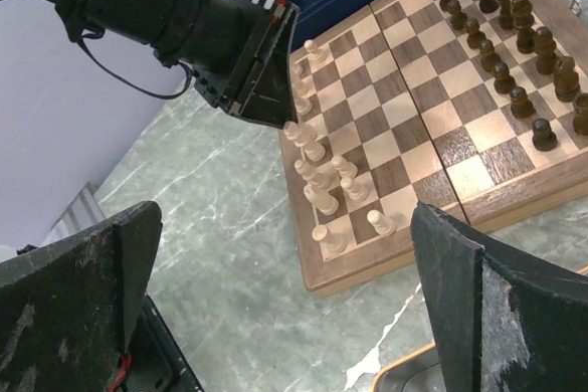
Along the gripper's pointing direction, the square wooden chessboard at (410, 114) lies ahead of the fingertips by 0.20 m.
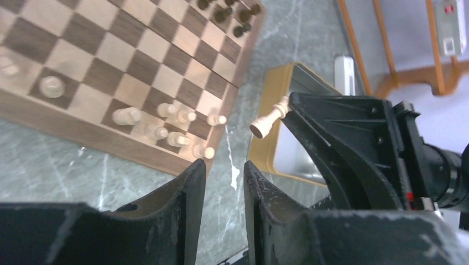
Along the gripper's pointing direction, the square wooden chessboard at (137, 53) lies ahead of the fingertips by 0.15 m.
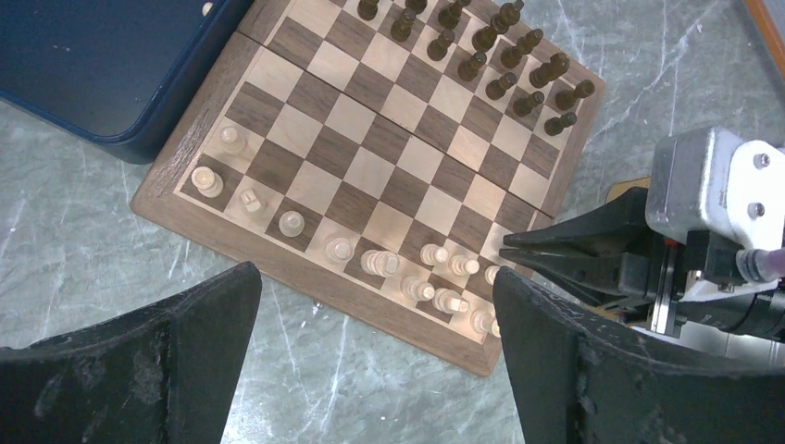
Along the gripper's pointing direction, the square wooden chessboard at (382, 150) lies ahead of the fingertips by 0.15 m.
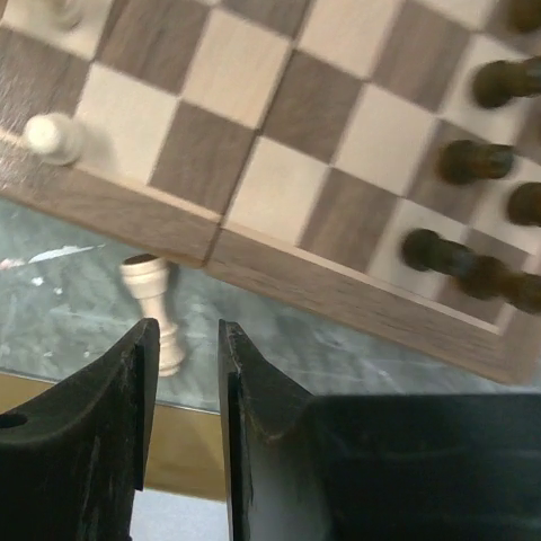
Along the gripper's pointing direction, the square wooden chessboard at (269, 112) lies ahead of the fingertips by 0.06 m.
